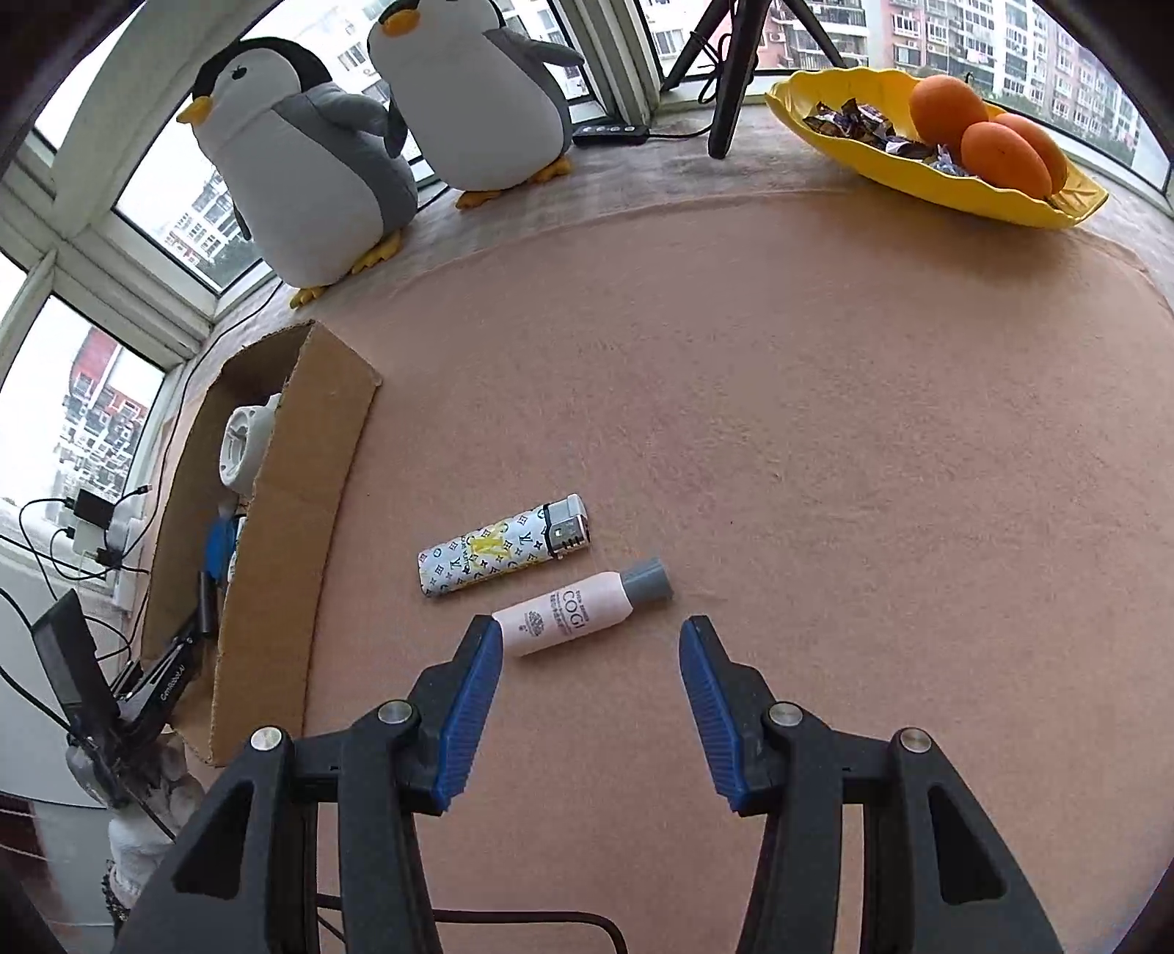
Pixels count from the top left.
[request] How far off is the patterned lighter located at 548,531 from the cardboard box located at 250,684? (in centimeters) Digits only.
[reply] 17.7
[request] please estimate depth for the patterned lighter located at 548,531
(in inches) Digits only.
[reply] 7.3
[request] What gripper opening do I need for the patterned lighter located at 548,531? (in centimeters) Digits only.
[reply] 2.3
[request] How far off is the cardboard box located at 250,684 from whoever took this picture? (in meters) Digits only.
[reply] 0.172
